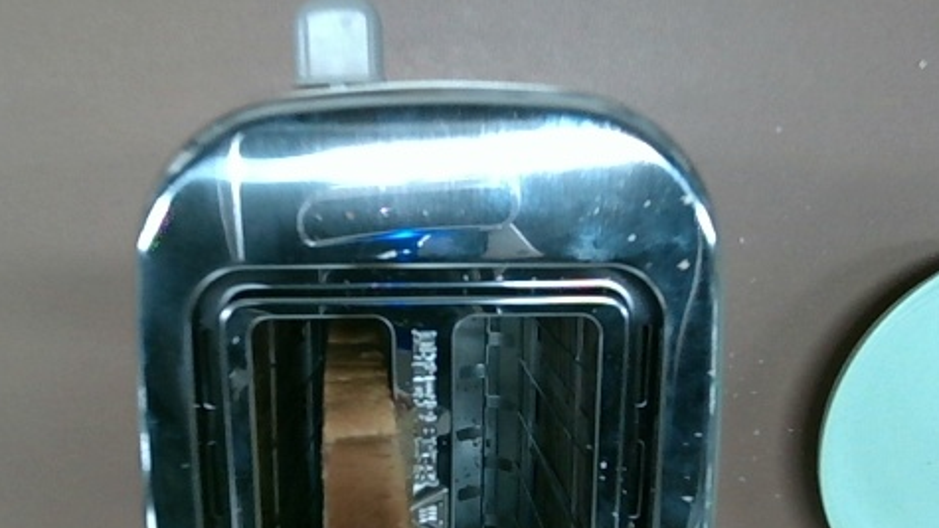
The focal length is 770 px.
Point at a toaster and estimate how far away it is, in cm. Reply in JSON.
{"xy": [520, 232], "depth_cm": 18.5}
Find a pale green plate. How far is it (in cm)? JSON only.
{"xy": [912, 471], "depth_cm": 37.7}
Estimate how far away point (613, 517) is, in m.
0.203
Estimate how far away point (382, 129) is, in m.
0.185
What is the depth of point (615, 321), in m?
0.191
